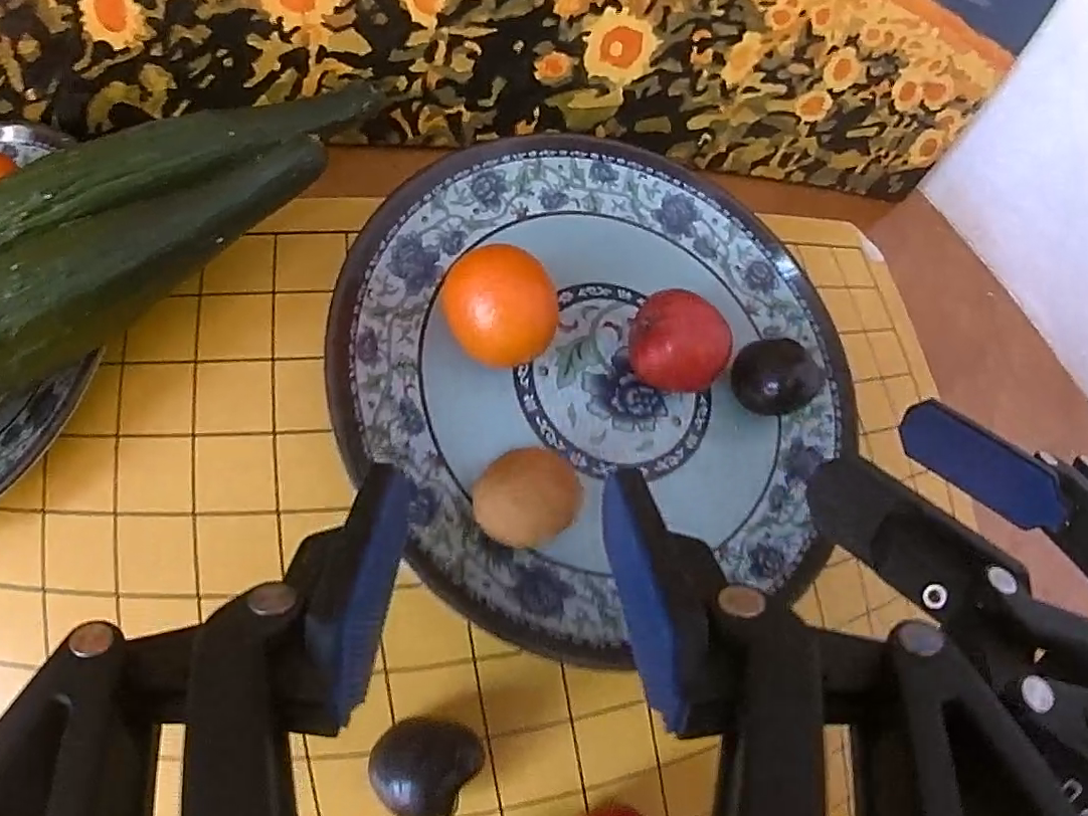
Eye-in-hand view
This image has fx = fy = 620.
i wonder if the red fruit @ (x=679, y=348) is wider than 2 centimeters yes
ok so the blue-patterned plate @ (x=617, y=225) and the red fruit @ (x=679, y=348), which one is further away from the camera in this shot the blue-patterned plate
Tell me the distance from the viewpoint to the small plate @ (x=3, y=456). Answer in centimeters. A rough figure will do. 13 centimeters
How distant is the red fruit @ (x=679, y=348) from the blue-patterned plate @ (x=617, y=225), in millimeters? 64 millimeters
